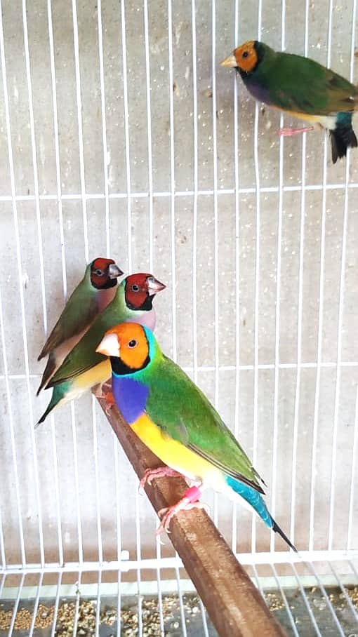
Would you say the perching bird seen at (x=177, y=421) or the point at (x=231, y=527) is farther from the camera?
the point at (x=231, y=527)
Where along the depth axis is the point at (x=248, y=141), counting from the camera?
about 468 mm
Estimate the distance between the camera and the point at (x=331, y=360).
about 505 mm
